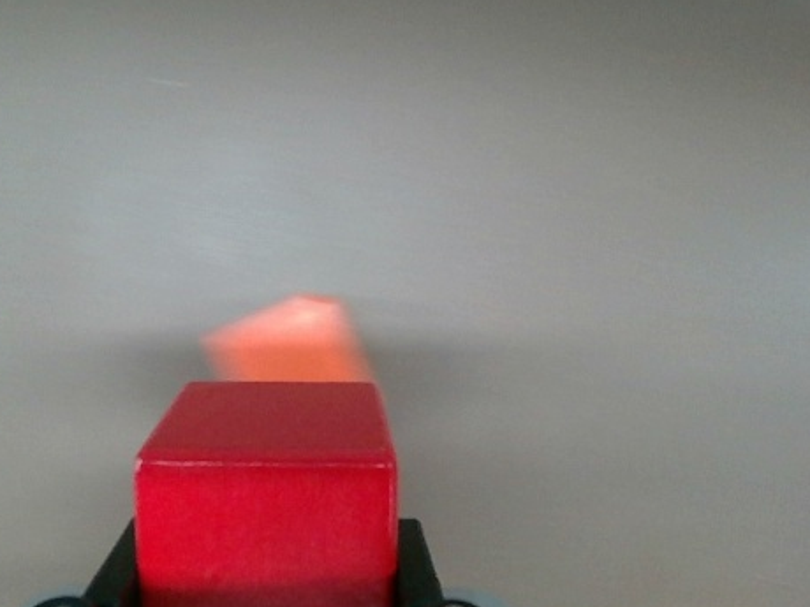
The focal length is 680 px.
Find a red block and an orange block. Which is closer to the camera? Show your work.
Red block: pixel (266, 481), depth ≈ 13.0 cm
Orange block: pixel (301, 340), depth ≈ 28.5 cm
Compare the depths: 13.0 < 28.5
Closer: red block
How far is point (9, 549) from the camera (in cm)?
32.6
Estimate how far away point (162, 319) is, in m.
0.326
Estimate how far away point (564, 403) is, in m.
0.337
